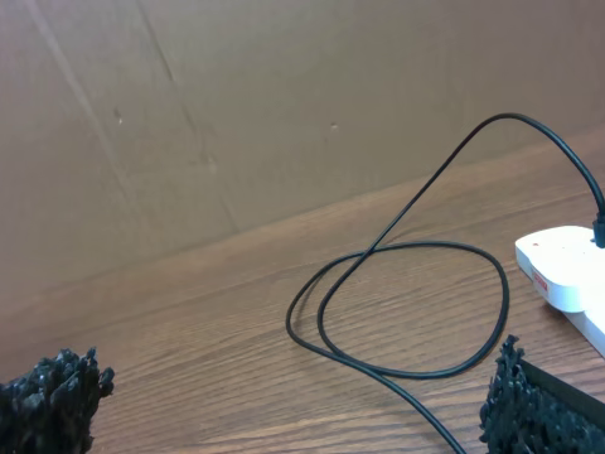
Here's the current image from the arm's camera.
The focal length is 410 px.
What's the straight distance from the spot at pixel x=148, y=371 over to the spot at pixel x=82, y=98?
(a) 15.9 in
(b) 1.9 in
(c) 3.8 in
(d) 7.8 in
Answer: (a) 15.9 in
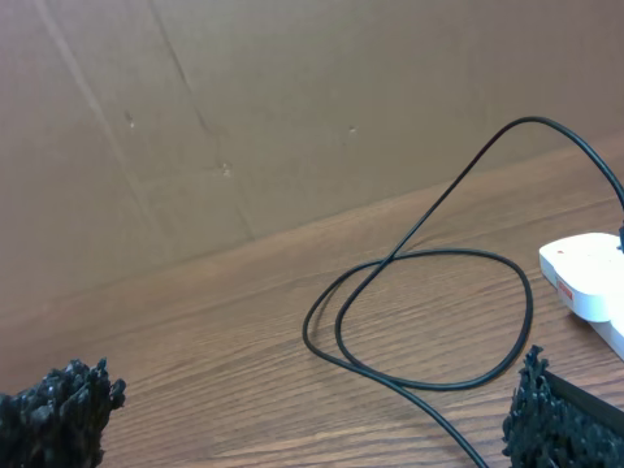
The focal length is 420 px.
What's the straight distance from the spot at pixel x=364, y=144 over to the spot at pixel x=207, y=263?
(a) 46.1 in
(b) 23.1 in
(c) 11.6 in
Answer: (c) 11.6 in
